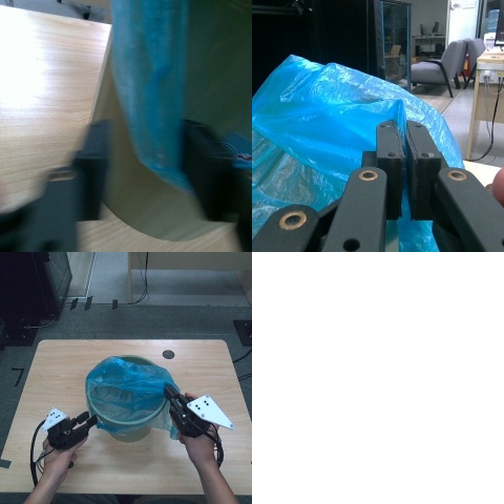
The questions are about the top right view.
Operator: Compute the depth of pixel column 467, row 156 in camera coordinates. I need it in m.
Robot: Approximately 1.72 m.
Operator: How far back from pixel column 458, row 172 is pixel column 435, row 103 along the optical axis (m)?
Robot: 2.97 m, approximately.
Operator: Work out how far pixel column 254, row 73 is from the camera's viewpoint. I need it in m.
Robot: It's 1.20 m away.
Operator: Would pixel column 255, row 68 be farther from the viewpoint than pixel column 359, row 57?
Robot: no
Operator: Say the depth of pixel column 371, row 28. I need it in m.
Robot: It's roughly 1.38 m from the lens.
